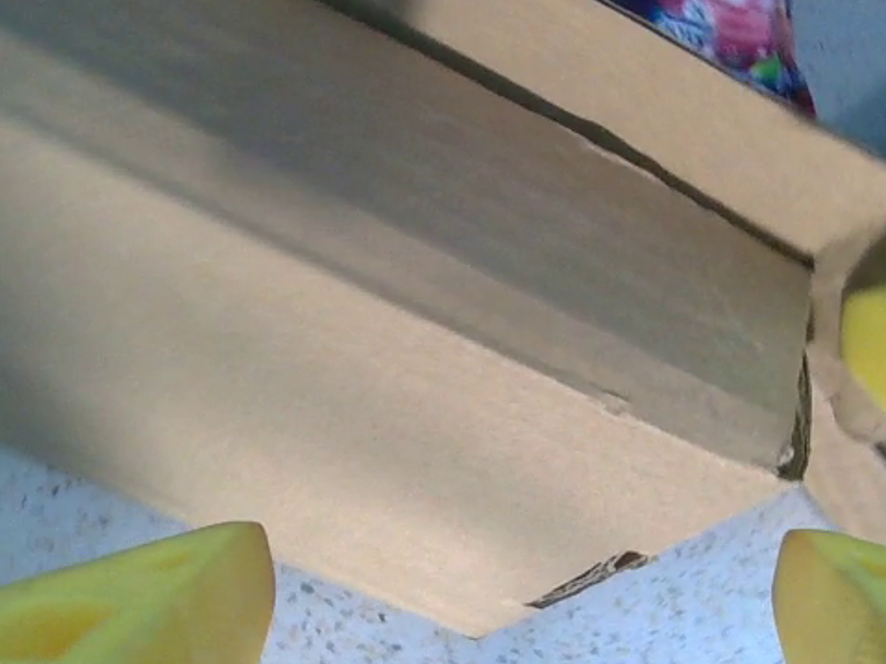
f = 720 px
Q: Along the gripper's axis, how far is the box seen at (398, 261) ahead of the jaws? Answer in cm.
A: 4.5
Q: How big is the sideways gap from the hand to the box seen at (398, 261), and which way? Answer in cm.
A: 2.1 left
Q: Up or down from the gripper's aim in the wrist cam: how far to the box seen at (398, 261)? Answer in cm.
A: 2.3 up
